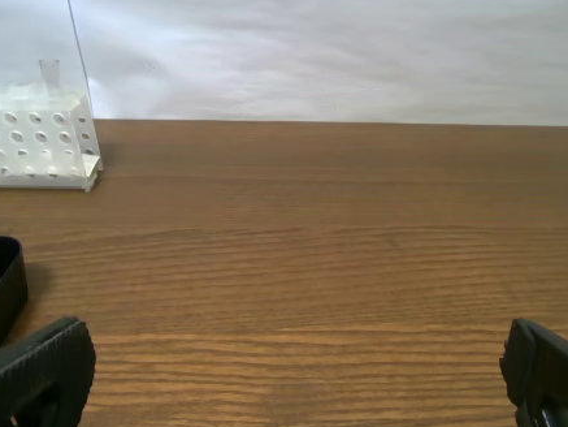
Q1. Determine whether the point at x=226, y=56 is located at a distance greater than 0.94 m from the camera. (Y/N)
A1. N

Q2. Determine whether the point at x=187, y=125 is positioned at a distance of less than 0.4 m from the camera. (Y/N)
A2. N

Q3. Quick check: how far is the point at x=108, y=340 from the point at x=39, y=367?
A3. 0.237 m

Q4. Estimate depth: the point at x=1, y=396.
A4. 0.071 m

